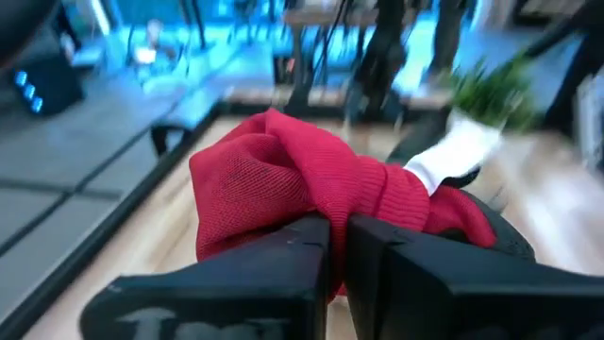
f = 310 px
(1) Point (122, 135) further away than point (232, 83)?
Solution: no
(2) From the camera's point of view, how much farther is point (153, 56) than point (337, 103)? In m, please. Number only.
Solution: 3.0
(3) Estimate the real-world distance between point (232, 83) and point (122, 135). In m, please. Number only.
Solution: 1.3
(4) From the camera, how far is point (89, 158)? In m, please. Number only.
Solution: 2.4
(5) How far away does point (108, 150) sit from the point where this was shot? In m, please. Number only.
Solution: 2.4
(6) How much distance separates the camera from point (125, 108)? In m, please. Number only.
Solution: 3.1
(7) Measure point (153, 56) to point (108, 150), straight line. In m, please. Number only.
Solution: 1.9
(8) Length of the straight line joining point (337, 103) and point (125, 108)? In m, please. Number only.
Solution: 3.1
